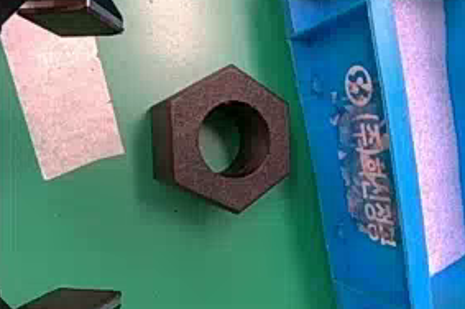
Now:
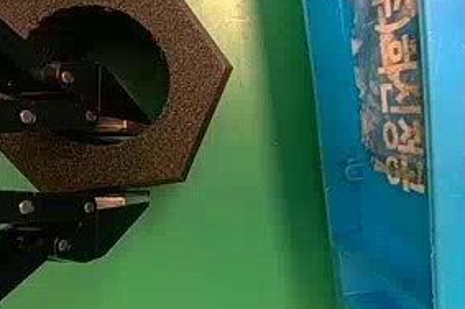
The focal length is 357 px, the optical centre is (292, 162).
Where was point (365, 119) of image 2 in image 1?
[351, 199]
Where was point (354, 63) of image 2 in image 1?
[340, 164]
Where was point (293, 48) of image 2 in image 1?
[298, 154]
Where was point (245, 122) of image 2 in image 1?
[273, 207]
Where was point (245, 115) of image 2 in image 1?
[272, 203]
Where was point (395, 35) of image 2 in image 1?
[370, 156]
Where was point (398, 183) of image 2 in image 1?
[377, 239]
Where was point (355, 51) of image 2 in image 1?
[341, 157]
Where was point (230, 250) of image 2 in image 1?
[268, 296]
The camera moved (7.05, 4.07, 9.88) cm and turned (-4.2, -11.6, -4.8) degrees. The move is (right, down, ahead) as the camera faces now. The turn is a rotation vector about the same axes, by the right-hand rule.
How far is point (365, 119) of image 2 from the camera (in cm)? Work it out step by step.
Same point in image 1: (351, 199)
Lens distortion: small
Without the rotation = (351, 199) rotated by (4.2, 11.6, 4.8) degrees = (426, 182)
Parallax in y = 182 − 119 = 63 px
Pixels from centre = 182 − 162 = 20 px
Depth = (focal length × move down − pixels from centre × move ahead) ÷ parallax = (357 × 4.07 − 20 × 9.88) ÷ 63 = (1452.99 − 197.6) ÷ 63 = 1255.39 ÷ 63 = 19.9 cm
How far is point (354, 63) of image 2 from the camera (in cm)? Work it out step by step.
Same point in image 1: (340, 164)
Lens distortion: small
Without the rotation = (340, 164) rotated by (4.2, 11.6, 4.8) degrees = (418, 145)
Parallax in y = 145 − 63 = 82 px
Pixels from centre = 145 − 162 = -17 px
Depth = (focal length × move down − pixels from centre × move ahead) ÷ parallax = (357 × 4.07 − (-17) × 9.88) ÷ 82 = (1452.99 − (-167.96)) ÷ 82 = 1620.95 ÷ 82 = 19.8 cm
